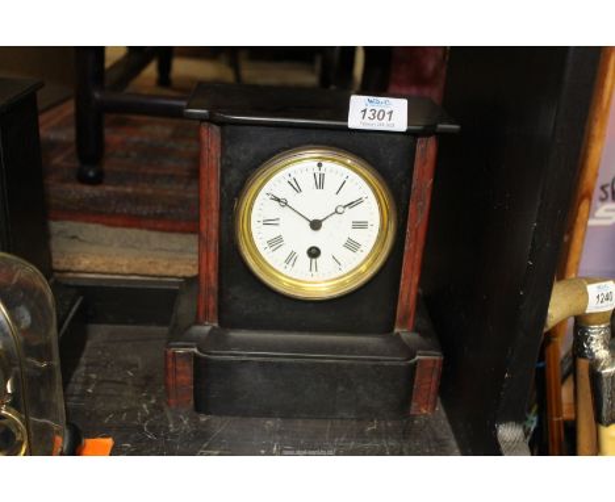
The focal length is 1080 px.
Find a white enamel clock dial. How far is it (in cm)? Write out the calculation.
Pixel: (316, 222)
Endpoints: (237, 233), (394, 212)
Size in the image = sqrt((394 - 237)^2 + (233 - 212)^2) = 158 px
Real size ≈ 12.9 cm
Depth = focal length * real size / size in the image = 1080 * 12.9 / 158 = 88.2 cm
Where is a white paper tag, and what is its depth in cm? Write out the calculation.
Pixel: (377, 113)
Endpoints: (348, 112), (406, 114)
Size in the image = sqrt((406 - 348)^2 + (114 - 112)^2) = 58 px
Real size ≈ 4.6 cm
Depth = focal length * real size / size in the image = 1080 * 4.6 / 58 = 85.7 cm
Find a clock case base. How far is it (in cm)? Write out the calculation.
Pixel: (300, 369)
Endpoints: (166, 362), (436, 377)
Size in the image = sqrt((436 - 166)^2 + (377 - 362)^2) = 270 px
Real size ≈ 22.9 cm
Depth = focal length * real size / size in the image = 1080 * 22.9 / 270 = 91.6 cm
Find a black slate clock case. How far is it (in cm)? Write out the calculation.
Pixel: (273, 323)
Endpoints: (287, 90), (305, 415)
Size in the image = sqrt((305 - 287)^2 + (415 - 90)^2) = 325 px
Real size ≈ 27.5 cm
Depth = focal length * real size / size in the image = 1080 * 27.5 / 325 = 91.4 cm
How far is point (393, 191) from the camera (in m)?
0.882
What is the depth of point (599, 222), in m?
1.010
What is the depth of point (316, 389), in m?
0.921
